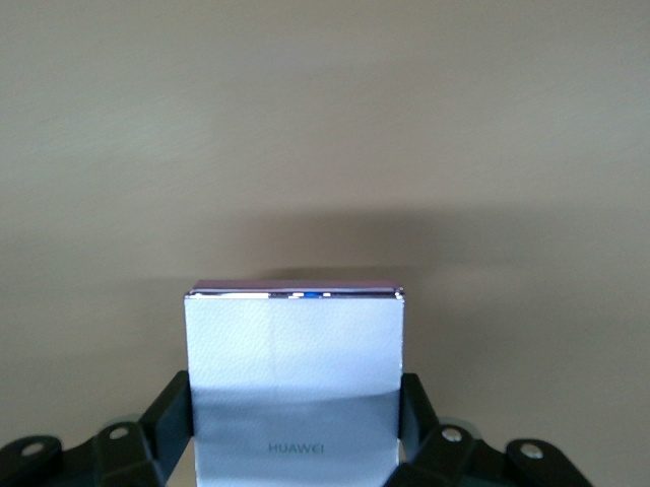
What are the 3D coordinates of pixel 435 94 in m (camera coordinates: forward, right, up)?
(0.191, 0.053, 0.073)

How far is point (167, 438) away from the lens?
122 mm

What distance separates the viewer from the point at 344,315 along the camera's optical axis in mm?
128

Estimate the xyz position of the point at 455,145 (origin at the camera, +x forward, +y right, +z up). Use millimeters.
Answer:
(195, 64, 50)

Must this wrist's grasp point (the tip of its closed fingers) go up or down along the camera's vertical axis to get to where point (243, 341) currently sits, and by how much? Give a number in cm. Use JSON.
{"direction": "up", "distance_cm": 2.8}

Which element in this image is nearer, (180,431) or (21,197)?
(180,431)

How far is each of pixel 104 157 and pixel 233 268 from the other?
80mm

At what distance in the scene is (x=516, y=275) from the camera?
20.7 centimetres

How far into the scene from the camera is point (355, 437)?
0.441ft

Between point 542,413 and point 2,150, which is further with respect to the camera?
point 542,413

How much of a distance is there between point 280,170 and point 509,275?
13.0 cm

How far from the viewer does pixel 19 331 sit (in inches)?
7.59

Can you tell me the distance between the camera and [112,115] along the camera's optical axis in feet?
0.598

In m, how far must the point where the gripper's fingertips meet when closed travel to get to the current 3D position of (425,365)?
0.079

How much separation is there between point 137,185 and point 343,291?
0.121m

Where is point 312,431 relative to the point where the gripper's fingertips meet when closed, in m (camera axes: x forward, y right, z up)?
(-0.030, 0.006, -0.004)

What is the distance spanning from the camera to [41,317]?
0.193 metres

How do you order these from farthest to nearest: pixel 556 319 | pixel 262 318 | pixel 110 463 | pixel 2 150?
pixel 556 319 > pixel 2 150 > pixel 262 318 > pixel 110 463

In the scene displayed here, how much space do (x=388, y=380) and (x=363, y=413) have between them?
0.014 m

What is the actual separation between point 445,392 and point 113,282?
7.17 inches

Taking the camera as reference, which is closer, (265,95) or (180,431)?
(180,431)

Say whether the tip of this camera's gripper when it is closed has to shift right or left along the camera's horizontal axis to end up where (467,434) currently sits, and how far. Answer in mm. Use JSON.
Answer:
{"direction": "right", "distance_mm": 49}

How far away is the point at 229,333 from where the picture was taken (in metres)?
0.129

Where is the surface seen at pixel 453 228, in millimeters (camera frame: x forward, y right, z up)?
(201, 64, 8)

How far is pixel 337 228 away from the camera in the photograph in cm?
19.7

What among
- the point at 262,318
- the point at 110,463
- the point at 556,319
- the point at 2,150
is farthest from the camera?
the point at 556,319

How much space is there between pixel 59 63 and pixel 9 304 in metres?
0.118
